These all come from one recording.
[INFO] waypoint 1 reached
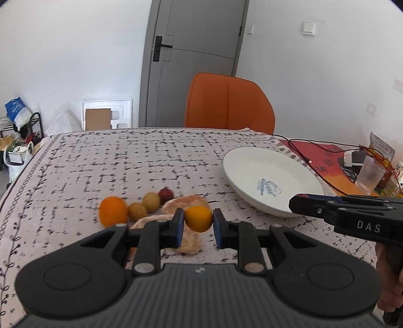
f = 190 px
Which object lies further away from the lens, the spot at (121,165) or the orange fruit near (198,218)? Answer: the spot at (121,165)
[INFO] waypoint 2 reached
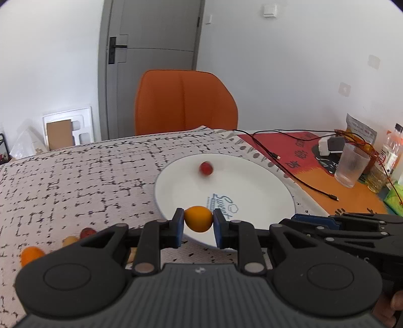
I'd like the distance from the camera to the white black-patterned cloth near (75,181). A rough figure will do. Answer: about 28 centimetres
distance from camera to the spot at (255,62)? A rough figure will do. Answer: about 99 centimetres
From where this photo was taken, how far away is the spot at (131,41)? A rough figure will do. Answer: about 121 centimetres
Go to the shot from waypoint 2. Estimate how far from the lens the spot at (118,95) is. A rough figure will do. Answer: about 141 centimetres
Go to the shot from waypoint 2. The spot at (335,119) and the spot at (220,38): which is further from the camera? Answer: the spot at (220,38)
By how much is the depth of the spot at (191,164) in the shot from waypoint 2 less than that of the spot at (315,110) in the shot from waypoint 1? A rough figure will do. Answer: 59 centimetres
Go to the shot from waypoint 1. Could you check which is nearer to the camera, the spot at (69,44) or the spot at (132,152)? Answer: the spot at (132,152)
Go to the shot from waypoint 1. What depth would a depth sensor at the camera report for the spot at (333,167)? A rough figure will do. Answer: about 52 centimetres
